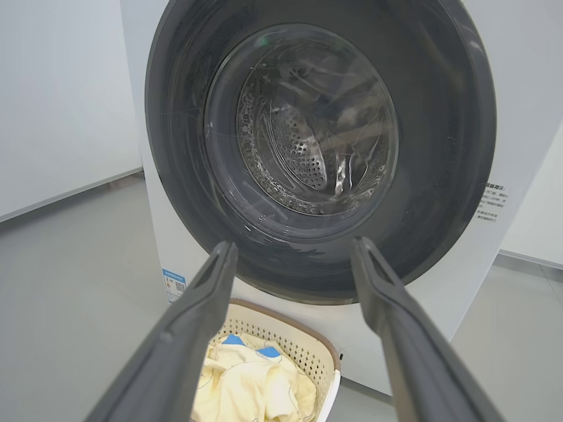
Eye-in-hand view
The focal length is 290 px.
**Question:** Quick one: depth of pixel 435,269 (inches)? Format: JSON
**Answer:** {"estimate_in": 16.0}

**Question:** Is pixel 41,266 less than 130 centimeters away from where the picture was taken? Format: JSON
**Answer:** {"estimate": true}

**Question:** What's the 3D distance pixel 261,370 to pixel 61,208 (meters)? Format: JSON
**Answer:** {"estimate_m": 1.167}

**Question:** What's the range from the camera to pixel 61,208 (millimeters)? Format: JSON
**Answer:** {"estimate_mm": 1211}

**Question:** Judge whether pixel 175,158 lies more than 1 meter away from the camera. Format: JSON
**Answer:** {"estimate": false}

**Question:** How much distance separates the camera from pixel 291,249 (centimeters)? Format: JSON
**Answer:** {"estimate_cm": 47.5}

